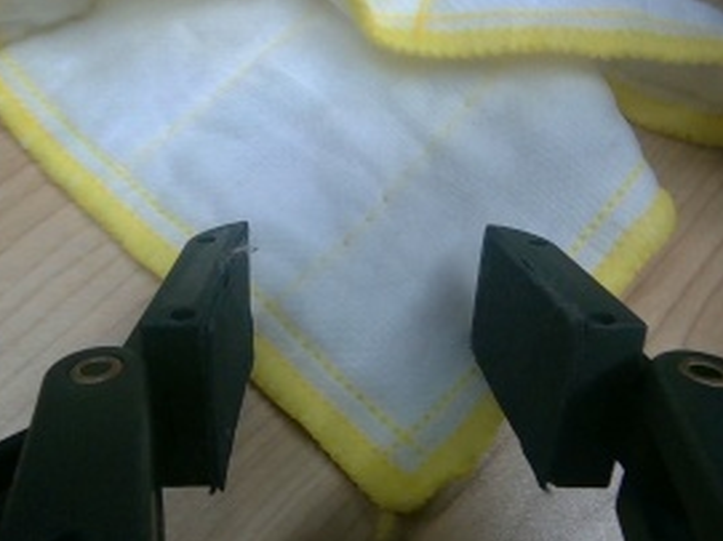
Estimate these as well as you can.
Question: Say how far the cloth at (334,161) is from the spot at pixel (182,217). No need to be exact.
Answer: approx. 3 cm

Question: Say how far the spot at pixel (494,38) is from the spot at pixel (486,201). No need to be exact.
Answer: approx. 3 cm

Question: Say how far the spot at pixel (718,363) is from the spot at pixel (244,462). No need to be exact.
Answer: approx. 7 cm

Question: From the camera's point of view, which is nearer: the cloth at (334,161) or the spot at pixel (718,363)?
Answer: the spot at pixel (718,363)

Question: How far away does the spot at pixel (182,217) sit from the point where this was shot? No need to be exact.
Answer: approx. 12 cm

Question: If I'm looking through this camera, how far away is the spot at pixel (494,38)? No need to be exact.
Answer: approx. 11 cm

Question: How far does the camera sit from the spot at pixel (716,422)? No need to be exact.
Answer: approx. 6 cm

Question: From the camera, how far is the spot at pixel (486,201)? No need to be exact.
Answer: approx. 12 cm

